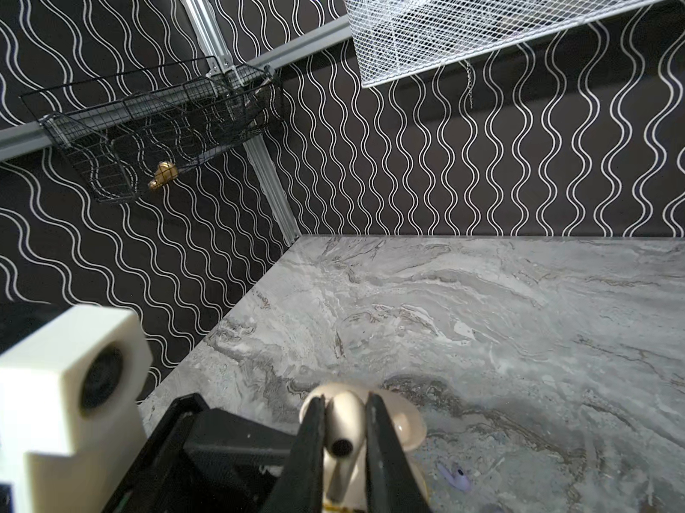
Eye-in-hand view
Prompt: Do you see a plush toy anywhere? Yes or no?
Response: No.

